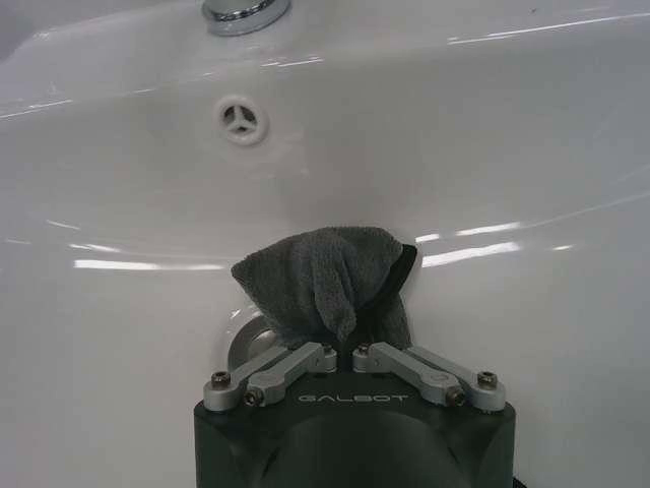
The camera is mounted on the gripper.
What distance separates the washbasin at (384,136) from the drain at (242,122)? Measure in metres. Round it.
Roughly 0.07m

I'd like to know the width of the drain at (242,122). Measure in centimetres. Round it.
Roughly 3cm

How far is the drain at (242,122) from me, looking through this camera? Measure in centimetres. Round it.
Roughly 20cm

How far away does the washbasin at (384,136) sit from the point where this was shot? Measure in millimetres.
Roughly 198mm

